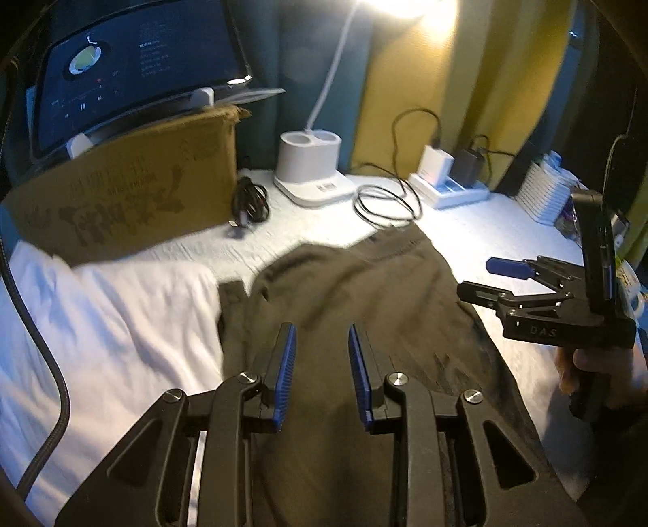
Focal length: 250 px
How far from the camera would you say the white cloth @ 113,324 is (mm)? Roughly is fine. Just the number. 124
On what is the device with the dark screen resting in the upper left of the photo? A cardboard box
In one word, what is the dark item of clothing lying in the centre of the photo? Shirt
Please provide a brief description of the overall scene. A dark garment lies spread on a white surface, with a crumpled white cloth to its left and black gripper jaws with blue tips in the foreground. Behind it are a screen on a cardboard box, a lit lamp with a white base, and cables with power adapters in front of blue and yellow curtains. At the right, a hand holds another black gripper device.
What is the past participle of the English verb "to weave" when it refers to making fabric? Woven
Which is nearer to us in this shot, the spot at 345,56 or the spot at 244,333? spot at 244,333
Say which is more distant from the camera: the spot at 268,249 or the spot at 460,174. spot at 460,174
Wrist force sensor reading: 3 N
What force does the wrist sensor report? The wrist sensor reports a force of 3 N.
